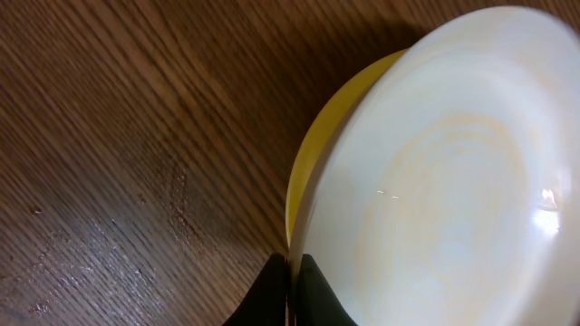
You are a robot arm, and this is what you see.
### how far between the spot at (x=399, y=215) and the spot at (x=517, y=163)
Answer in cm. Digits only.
6.4

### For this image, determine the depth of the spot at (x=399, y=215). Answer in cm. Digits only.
11.4

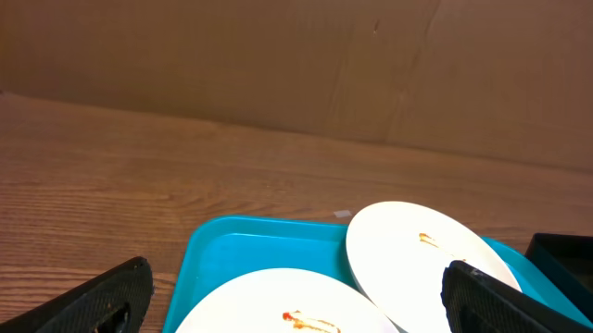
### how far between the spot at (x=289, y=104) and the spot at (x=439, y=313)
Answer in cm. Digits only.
43.6

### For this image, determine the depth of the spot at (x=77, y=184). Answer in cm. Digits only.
36.4

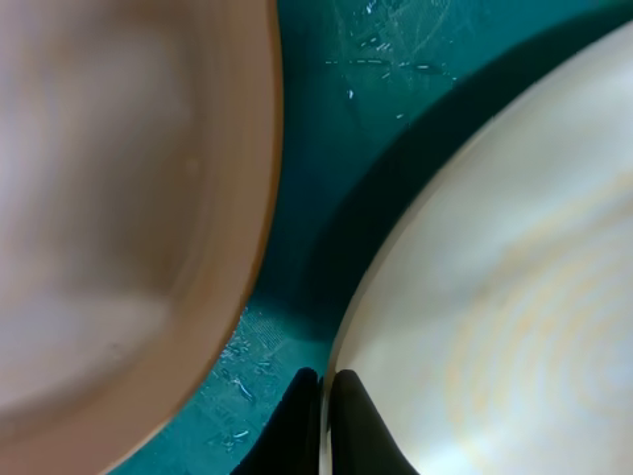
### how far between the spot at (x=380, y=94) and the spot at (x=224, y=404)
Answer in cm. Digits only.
8.7

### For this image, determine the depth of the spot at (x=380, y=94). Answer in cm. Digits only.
8.8

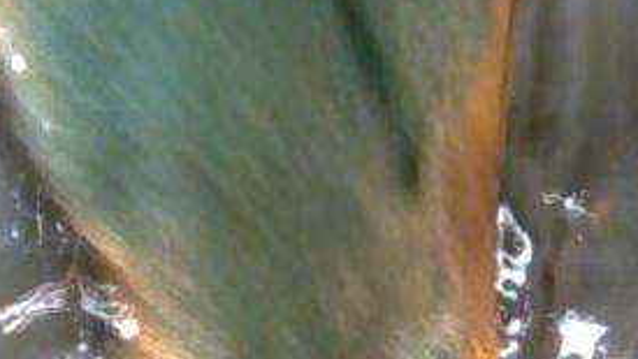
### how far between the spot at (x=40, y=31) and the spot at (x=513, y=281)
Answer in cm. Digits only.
7.1

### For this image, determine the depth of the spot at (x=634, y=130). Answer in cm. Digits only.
10.0

